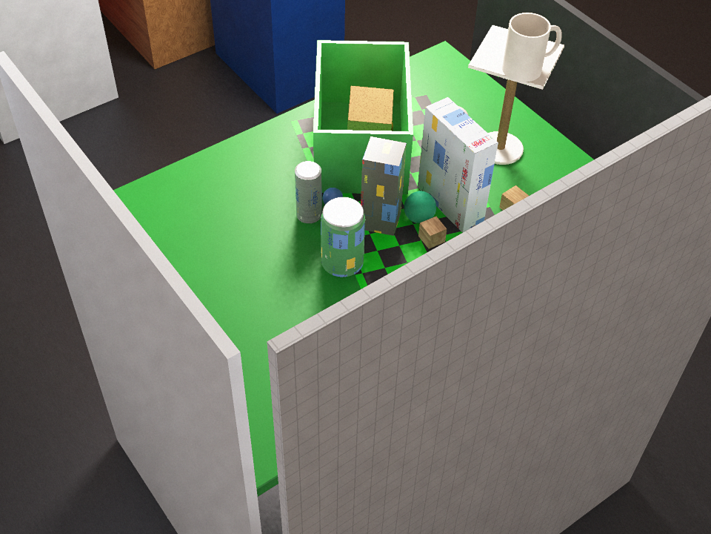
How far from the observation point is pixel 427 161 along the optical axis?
2002 millimetres

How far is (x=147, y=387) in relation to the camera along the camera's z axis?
1908 millimetres

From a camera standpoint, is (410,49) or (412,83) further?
(410,49)

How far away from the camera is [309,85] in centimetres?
360.0

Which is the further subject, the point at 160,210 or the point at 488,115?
the point at 488,115

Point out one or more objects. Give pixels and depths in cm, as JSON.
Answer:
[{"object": "box", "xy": [456, 163], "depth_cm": 190.8}, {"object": "can", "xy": [308, 192], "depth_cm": 193.8}]

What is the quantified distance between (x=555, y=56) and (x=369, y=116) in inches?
15.66

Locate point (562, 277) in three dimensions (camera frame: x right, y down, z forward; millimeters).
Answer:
(311, 16, 1460)

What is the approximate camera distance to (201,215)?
202.2cm

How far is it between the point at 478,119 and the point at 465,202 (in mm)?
367

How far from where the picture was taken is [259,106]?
11.876 feet

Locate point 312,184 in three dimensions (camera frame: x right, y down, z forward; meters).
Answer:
(-0.084, -0.163, 1.924)

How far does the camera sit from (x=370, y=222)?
1981 mm

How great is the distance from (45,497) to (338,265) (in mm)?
1217

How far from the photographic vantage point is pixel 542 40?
1851mm

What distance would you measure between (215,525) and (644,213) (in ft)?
3.477

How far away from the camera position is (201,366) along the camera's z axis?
56.59 inches

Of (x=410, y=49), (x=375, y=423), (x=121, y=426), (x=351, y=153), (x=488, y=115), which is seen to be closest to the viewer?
(x=375, y=423)
